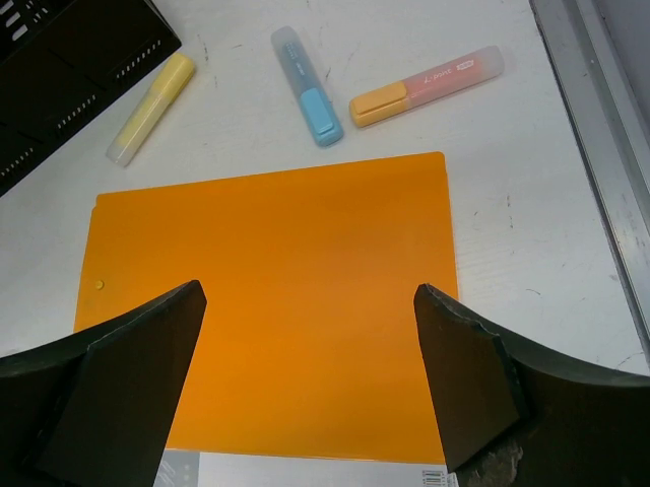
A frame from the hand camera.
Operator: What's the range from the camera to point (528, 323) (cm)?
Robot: The camera is 26.0 centimeters from point (528, 323).
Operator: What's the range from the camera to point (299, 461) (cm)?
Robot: The camera is 26.8 centimeters from point (299, 461).
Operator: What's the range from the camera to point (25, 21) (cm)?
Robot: The camera is 44.1 centimeters from point (25, 21).
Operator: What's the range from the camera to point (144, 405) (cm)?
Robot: The camera is 10.3 centimeters from point (144, 405).
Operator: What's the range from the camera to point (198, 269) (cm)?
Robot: The camera is 32.4 centimeters from point (198, 269).
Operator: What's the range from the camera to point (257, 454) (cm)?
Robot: The camera is 27.6 centimeters from point (257, 454).
